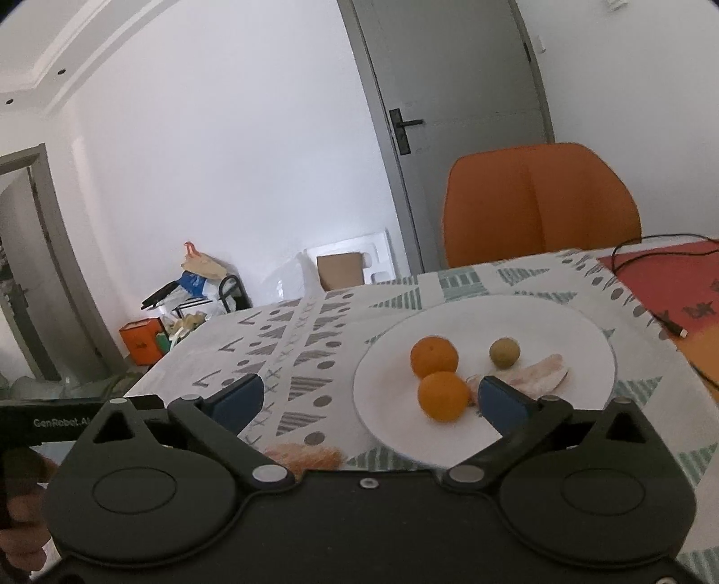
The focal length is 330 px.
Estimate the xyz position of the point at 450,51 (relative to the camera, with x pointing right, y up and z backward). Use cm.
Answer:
(38.7, 118.9, -127.0)

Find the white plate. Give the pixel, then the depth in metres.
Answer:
[580, 332], 0.241 metres

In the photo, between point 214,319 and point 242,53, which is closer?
point 214,319

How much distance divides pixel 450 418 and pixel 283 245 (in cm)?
171.9

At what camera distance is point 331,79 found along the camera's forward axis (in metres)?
1.404

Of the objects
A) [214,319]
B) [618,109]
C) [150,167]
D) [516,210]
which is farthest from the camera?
[150,167]

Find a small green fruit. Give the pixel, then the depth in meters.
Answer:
(504, 352), 0.266 meters

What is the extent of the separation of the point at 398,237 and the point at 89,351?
268.1 cm

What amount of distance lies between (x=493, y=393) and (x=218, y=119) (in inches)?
77.48

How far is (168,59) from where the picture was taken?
1.378 meters

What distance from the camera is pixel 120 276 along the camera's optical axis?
2073 mm

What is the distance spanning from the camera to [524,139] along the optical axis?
140.1 centimetres

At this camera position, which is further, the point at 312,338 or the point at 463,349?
the point at 312,338

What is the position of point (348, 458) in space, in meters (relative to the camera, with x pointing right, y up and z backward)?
(-0.016, -0.121, -0.233)

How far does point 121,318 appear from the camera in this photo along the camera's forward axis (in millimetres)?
2205

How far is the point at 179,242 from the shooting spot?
188.7cm

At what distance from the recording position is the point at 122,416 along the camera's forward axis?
0.222 feet

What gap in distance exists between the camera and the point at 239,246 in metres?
1.851

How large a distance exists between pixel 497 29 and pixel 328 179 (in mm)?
1198
